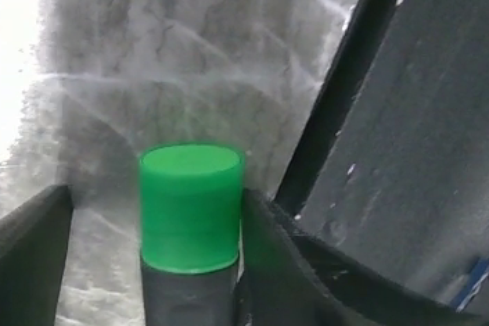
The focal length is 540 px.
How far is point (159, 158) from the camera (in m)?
0.136
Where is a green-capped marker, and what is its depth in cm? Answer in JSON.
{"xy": [189, 182], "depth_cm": 13.0}
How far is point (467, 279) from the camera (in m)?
0.165
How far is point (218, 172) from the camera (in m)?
0.131
